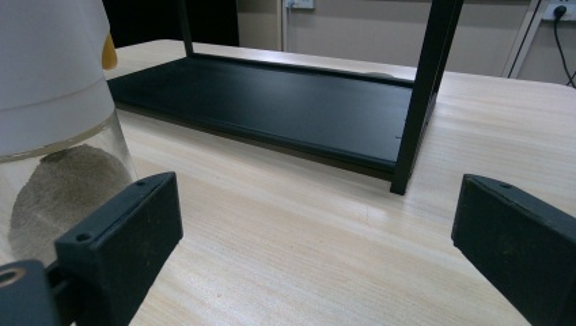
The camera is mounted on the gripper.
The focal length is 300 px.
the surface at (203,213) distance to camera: 25 centimetres.
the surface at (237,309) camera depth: 18 centimetres.
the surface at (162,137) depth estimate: 36 centimetres.
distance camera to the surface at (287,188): 28 centimetres.
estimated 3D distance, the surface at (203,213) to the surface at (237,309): 9 centimetres.
